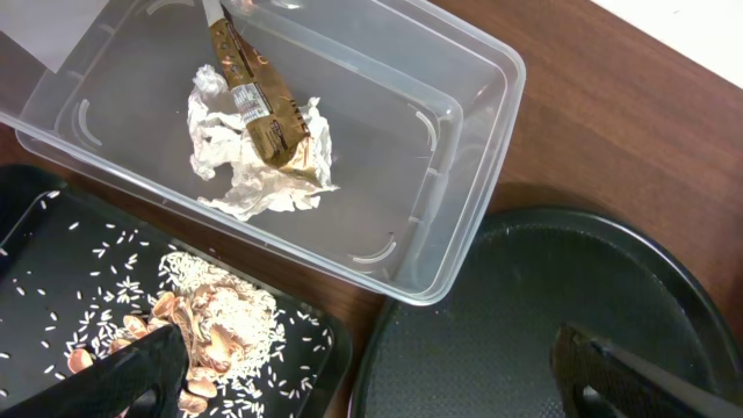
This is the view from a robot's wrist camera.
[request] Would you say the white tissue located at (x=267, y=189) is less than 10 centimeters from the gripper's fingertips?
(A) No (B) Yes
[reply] (A)
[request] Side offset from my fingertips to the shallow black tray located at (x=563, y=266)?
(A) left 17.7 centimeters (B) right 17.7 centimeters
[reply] (B)
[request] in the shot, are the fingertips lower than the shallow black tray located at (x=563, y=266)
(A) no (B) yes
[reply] (B)
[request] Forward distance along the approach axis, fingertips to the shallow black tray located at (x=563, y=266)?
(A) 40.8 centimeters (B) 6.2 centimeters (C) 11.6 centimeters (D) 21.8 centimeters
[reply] (D)
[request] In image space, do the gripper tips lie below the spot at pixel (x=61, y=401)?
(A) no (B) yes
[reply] (A)
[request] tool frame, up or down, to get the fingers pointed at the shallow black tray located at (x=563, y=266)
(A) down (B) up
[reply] (A)
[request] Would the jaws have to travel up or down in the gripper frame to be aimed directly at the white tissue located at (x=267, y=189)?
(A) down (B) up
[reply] (A)
